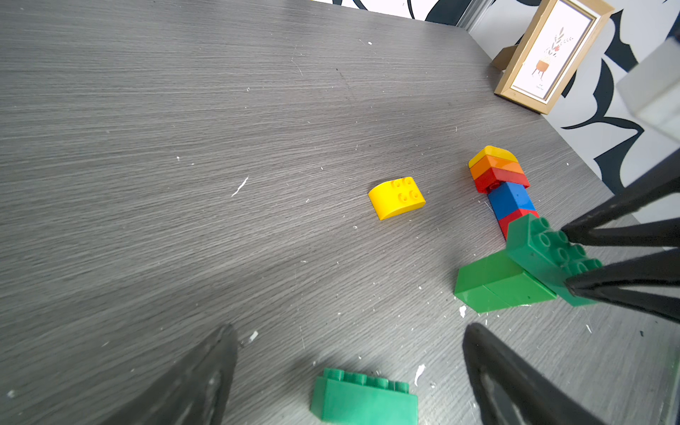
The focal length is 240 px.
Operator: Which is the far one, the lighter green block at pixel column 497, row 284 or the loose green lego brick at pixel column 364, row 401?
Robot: the lighter green block
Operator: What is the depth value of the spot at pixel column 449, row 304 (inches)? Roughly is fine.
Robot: ~9 in
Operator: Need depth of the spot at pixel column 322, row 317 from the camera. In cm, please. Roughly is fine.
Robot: ~19 cm
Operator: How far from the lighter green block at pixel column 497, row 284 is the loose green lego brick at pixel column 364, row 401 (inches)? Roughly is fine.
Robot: ~5 in
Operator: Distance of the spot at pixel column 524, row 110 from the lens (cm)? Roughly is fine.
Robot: ~55 cm
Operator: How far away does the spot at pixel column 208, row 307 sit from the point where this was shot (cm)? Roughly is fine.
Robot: ~17 cm
